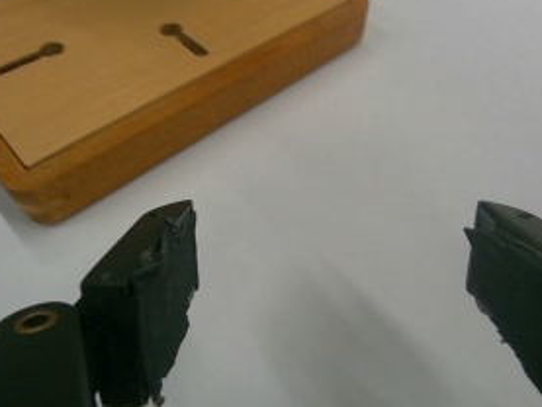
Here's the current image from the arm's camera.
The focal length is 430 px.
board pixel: (x=106, y=89)
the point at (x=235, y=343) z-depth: 12.7 centimeters
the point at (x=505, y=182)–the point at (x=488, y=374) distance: 7.6 centimeters
